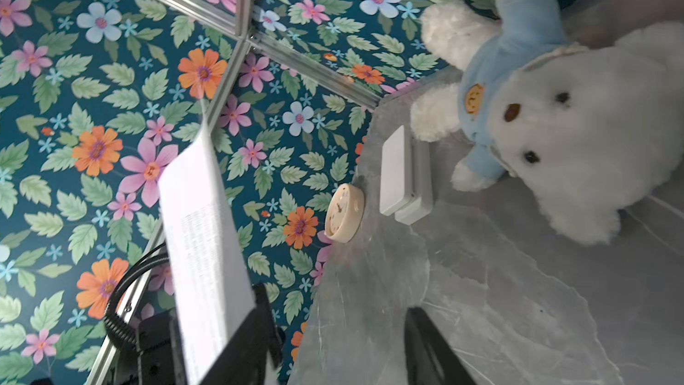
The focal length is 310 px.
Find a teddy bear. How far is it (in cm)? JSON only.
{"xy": [578, 129], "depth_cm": 21.3}
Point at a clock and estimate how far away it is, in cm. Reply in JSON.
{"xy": [343, 212], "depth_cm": 68.7}
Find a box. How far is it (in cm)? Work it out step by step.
Pixel: (397, 170)
Edge pixels: (405, 224), (408, 126)
Apparent span = sqrt((408 - 405)^2 + (224 - 126)^2) = 98 px
True span ≈ 15.4 cm
Depth = focal length * true span / apparent span = 310 * 15.4 / 98 = 48.7 cm
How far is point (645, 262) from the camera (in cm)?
22.4
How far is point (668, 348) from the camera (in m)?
0.20
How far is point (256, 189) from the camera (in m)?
0.80
